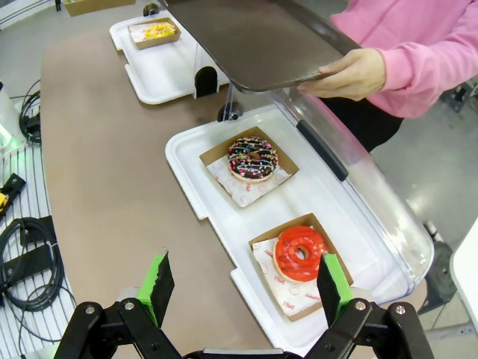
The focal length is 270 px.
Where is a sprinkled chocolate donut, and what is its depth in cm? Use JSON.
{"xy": [252, 157], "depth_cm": 49.3}
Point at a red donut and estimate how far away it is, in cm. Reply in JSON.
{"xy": [296, 239], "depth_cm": 41.9}
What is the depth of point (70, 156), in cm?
49.0
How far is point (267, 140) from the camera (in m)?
0.521
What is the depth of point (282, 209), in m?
0.488
